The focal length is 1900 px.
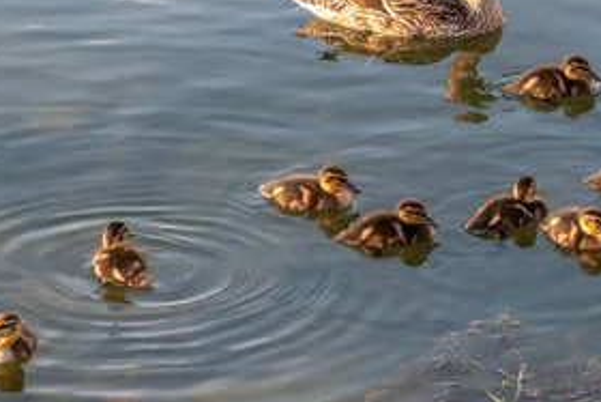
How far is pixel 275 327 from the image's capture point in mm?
7729

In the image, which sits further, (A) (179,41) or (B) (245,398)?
(A) (179,41)

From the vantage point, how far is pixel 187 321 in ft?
25.7

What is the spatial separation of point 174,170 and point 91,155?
433 millimetres

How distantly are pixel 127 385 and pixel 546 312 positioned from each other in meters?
1.79

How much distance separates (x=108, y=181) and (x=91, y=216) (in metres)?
0.35

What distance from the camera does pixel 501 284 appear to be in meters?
8.15

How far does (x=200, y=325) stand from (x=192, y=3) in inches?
139

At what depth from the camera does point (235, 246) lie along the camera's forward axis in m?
8.46

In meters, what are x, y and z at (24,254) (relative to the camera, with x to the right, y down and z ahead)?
(-1.21, 0.24, 8.41)

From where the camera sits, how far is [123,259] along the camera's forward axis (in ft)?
26.3

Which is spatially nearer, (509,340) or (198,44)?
(509,340)

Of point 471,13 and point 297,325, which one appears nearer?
point 297,325

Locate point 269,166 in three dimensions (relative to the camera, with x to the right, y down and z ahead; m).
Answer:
(-0.15, -0.17, 9.19)

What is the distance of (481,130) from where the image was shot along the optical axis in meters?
9.66

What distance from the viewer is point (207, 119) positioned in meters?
9.61

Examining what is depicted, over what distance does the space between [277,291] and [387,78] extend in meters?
2.64

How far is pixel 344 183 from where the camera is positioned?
865cm

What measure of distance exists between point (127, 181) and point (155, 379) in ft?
5.95

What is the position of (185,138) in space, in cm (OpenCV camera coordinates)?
(-57, -31, 943)

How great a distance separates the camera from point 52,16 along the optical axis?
10758mm
